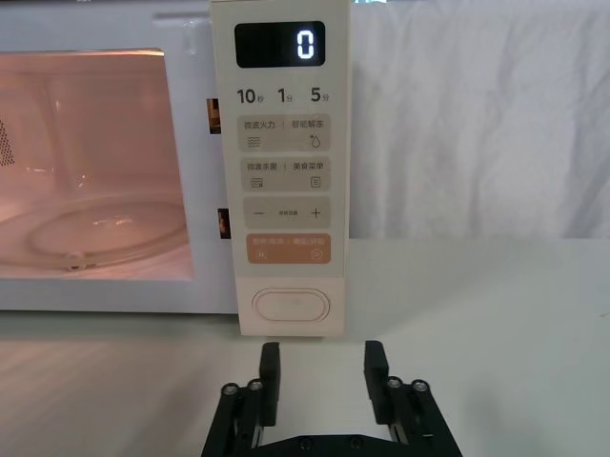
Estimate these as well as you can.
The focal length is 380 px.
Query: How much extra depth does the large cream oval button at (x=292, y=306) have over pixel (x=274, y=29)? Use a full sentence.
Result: Along the viewing axis, the large cream oval button at (x=292, y=306) lies beyond pixel (x=274, y=29) by 7 cm.
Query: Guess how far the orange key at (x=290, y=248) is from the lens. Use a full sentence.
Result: The picture puts the orange key at (x=290, y=248) at a depth of 26 cm.
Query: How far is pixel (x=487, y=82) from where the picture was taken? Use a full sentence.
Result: Pixel (x=487, y=82) appears at a camera distance of 50 cm.
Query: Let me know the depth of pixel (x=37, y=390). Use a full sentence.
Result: The distance between the lens and pixel (x=37, y=390) is 26 cm.
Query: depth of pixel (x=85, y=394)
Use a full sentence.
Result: The estimated depth of pixel (x=85, y=394) from the camera is 26 cm.
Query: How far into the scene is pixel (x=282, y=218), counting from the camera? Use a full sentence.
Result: Measured from the camera, pixel (x=282, y=218) is 26 cm away.
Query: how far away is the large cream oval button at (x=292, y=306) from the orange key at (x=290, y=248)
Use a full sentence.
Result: The segment joining the orange key at (x=290, y=248) and the large cream oval button at (x=292, y=306) has a length of 5 cm.
